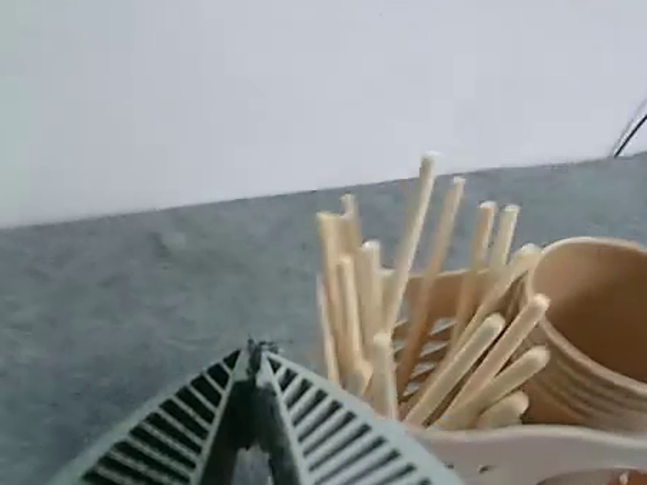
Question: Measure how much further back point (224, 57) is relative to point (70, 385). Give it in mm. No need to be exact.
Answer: Approximately 73 mm.

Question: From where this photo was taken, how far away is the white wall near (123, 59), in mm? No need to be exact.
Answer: Approximately 415 mm.

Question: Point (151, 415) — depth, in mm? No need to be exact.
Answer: Approximately 103 mm.

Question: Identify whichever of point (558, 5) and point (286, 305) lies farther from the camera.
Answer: Point (558, 5).

